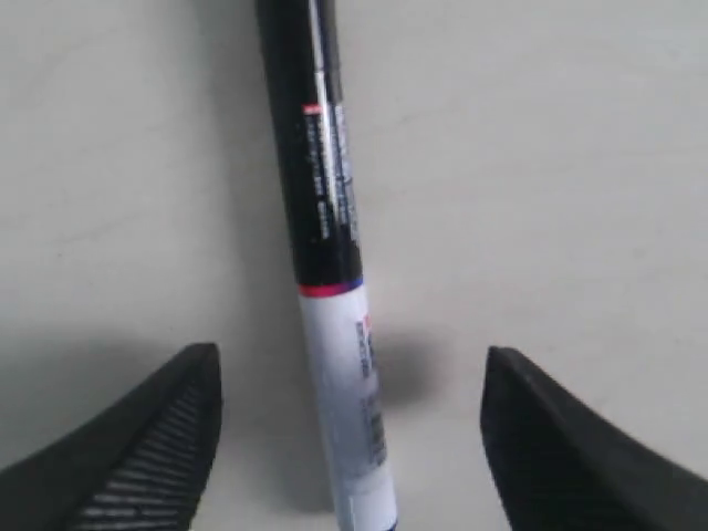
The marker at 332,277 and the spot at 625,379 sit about 8.0 cm from each other.
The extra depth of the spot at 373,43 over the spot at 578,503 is 3.8 cm.
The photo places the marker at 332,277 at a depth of 11.1 cm.
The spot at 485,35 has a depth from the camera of 11.3 cm.
